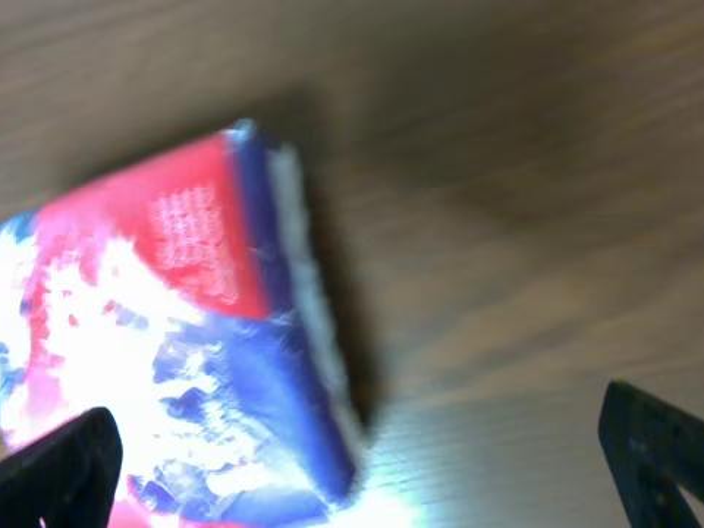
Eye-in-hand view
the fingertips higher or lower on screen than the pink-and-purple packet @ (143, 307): Lower.
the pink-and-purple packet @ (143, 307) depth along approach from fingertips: 58 millimetres.
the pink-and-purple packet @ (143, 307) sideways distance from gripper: Left by 64 millimetres.
